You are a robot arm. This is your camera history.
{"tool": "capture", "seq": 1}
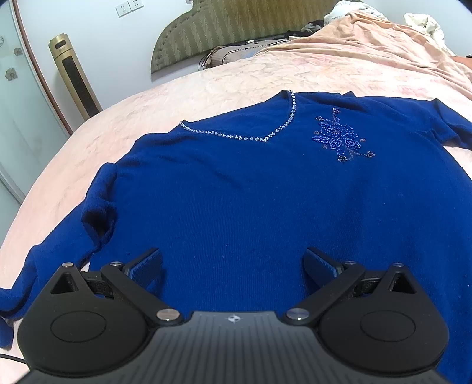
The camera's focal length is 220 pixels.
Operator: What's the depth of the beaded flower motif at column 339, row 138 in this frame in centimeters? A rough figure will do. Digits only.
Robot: 22
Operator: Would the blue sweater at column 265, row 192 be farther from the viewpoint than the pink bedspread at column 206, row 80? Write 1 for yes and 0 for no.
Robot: 0
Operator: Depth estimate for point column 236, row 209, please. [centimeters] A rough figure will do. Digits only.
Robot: 19
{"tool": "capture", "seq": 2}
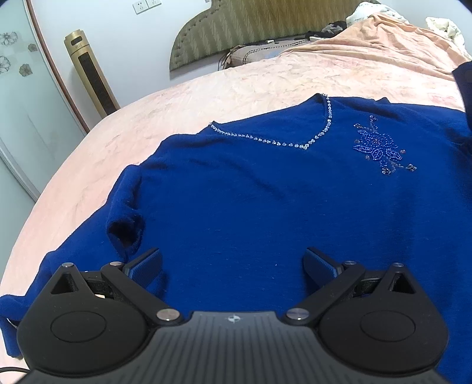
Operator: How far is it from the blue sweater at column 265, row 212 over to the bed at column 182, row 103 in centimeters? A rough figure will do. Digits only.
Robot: 40
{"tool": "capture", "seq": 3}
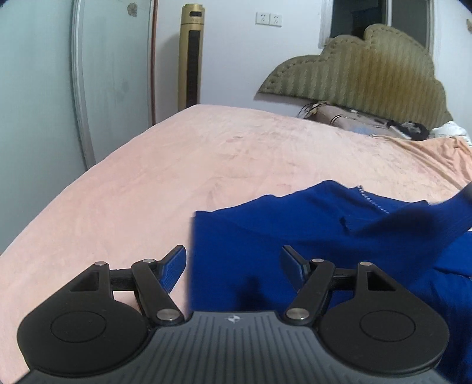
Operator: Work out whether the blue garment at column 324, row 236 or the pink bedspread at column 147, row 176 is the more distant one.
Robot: pink bedspread
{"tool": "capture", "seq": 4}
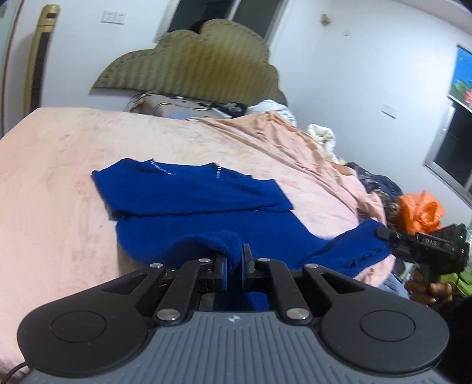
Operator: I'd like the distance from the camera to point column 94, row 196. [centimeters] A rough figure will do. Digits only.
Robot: 35
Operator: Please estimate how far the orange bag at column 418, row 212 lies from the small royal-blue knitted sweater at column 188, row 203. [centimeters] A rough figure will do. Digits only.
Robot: 90
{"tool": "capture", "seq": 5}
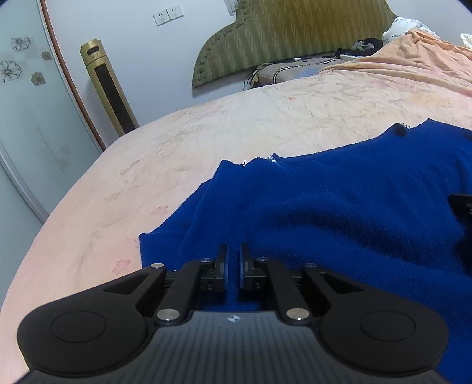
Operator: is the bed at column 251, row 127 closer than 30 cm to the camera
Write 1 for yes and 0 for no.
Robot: 0
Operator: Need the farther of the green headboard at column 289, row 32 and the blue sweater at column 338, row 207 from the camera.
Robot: green headboard
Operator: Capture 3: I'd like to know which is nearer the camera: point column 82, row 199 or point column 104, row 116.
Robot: point column 82, row 199
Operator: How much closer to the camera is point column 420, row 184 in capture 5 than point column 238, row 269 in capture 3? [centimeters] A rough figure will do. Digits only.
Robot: 8
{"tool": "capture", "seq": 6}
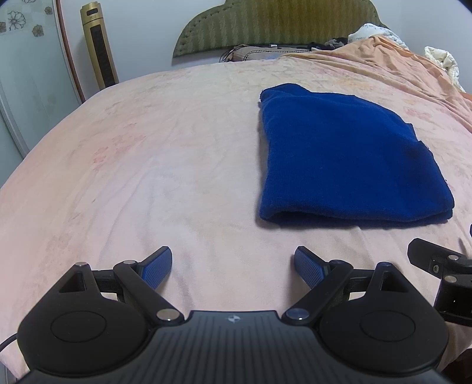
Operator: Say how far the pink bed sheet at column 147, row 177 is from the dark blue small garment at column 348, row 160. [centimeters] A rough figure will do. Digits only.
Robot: 21
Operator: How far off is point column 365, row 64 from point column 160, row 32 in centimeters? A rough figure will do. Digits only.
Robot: 126
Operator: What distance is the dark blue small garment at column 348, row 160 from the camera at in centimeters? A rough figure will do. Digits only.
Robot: 19
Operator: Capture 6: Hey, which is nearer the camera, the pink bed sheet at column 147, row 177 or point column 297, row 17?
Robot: pink bed sheet at column 147, row 177
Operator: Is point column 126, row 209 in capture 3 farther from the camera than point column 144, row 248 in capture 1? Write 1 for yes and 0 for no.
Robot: 1
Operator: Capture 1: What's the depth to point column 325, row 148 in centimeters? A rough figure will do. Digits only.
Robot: 22
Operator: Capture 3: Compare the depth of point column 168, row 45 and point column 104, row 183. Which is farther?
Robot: point column 168, row 45
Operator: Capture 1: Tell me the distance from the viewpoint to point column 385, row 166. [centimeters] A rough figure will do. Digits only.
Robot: 17
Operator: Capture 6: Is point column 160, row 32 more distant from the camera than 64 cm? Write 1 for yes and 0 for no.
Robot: 1
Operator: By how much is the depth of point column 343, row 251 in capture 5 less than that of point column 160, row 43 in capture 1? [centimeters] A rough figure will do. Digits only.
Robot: 101
